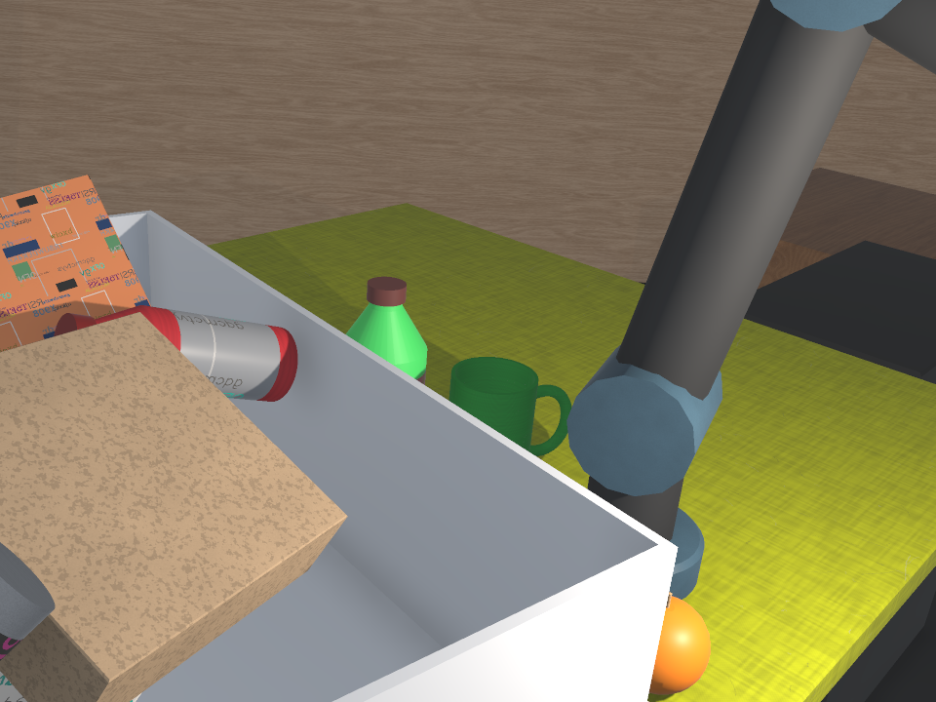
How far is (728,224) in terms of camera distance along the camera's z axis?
1.984 ft

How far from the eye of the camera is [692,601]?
28.51 inches

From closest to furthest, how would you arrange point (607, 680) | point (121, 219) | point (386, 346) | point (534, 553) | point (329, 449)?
point (607, 680) → point (534, 553) → point (329, 449) → point (386, 346) → point (121, 219)

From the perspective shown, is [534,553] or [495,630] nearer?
[495,630]

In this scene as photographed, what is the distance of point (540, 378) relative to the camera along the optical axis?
1.04 m

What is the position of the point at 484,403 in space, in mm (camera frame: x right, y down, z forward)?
(13, 41, 789)

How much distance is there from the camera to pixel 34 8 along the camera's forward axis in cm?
310.8

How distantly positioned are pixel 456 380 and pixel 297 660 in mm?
259

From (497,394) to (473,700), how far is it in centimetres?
38.2

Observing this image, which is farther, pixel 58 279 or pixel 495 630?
pixel 58 279

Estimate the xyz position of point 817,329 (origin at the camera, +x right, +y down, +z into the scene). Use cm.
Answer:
(49.3, -3.1, 143.2)

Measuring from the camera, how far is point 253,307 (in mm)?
764

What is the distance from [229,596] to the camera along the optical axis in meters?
0.46

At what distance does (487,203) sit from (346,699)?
3.22 m

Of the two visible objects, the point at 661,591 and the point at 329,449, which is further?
the point at 329,449

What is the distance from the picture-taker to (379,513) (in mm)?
681

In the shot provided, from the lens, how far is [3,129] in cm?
324.5

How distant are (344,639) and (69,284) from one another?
290 mm

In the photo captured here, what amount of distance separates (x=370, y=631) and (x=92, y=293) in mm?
285

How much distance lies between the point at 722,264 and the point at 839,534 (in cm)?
32.2

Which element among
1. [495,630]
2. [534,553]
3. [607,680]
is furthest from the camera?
[534,553]

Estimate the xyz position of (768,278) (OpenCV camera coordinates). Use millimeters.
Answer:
(733, -177, 2474)

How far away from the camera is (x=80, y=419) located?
487 millimetres
